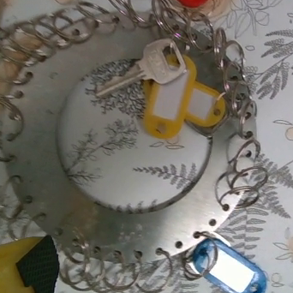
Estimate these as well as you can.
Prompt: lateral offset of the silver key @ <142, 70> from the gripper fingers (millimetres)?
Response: 30 left

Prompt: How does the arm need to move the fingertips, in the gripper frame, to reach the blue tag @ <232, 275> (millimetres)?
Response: 21 right, then 88 down, then 66 forward

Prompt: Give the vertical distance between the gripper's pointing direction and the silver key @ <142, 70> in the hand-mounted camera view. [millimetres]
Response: 19 up

